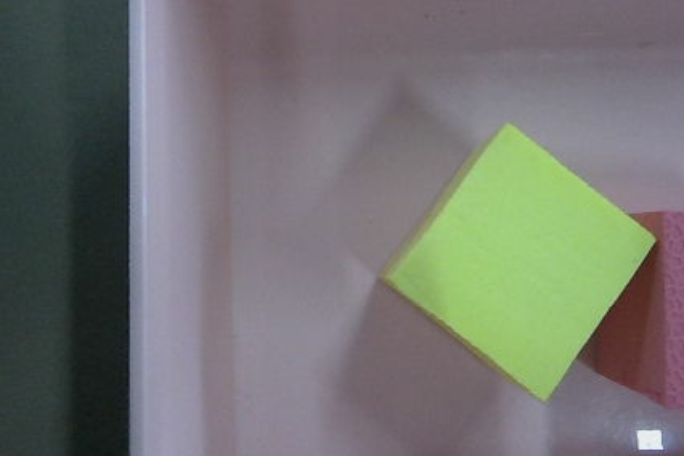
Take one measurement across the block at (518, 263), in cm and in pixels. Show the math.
Real span ≈ 6.3 cm
Opposite edges: (461, 340), (580, 180)
Span in pixels = √((580 - 461)² + (340 - 180)²) = 199 px
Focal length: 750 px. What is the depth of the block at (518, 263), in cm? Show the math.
Depth = focal length × real span / span in pixels = 750 × 6.3 / 199 = 23.7 cm
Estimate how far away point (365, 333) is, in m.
0.283
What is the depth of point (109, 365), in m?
0.273
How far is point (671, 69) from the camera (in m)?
0.314
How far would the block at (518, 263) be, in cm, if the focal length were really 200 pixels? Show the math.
Depth = focal length × real span / span in pixels = 200 × 6.3 / 199 = 6.3 cm
